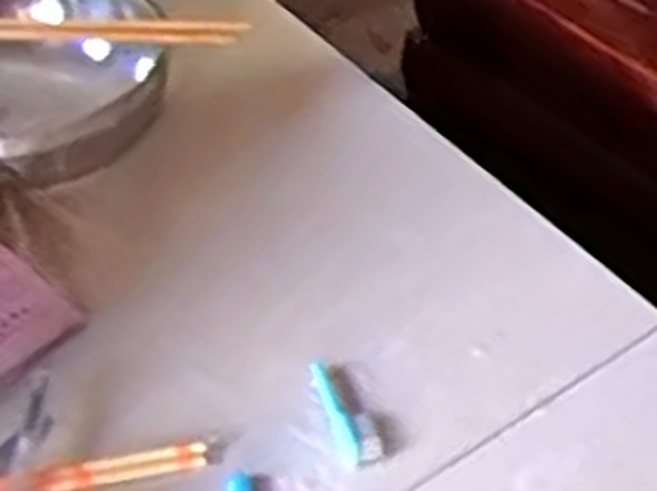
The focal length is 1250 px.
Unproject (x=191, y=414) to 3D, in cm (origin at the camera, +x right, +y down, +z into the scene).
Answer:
(-5.9, 7.3, 55.7)

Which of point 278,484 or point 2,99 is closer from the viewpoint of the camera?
point 278,484

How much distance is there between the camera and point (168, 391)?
1.870ft

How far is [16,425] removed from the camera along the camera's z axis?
55.4cm

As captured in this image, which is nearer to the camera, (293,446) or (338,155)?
(293,446)

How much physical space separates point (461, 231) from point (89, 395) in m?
0.198

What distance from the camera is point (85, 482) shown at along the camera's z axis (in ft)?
1.747

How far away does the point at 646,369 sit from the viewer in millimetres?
550

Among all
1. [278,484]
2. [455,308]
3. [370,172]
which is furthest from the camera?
[370,172]

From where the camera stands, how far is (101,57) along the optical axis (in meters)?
0.721

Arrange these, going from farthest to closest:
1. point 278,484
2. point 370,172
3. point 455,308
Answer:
1. point 370,172
2. point 455,308
3. point 278,484

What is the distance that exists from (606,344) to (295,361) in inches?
5.58

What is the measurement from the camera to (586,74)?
1.146 metres

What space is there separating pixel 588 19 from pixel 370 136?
45.2 cm

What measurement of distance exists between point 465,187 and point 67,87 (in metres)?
0.233

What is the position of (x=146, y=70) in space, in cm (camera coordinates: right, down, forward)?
(-9.4, -9.0, 65.3)

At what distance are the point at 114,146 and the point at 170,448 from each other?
18.3 centimetres

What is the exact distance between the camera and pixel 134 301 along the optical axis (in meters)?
0.622

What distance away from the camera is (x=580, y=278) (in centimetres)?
59.3

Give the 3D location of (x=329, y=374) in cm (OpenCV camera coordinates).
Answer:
(0.1, 5.7, 55.9)

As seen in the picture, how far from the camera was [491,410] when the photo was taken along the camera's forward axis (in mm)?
543

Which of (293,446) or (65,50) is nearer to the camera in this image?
(293,446)

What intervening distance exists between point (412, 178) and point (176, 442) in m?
0.201
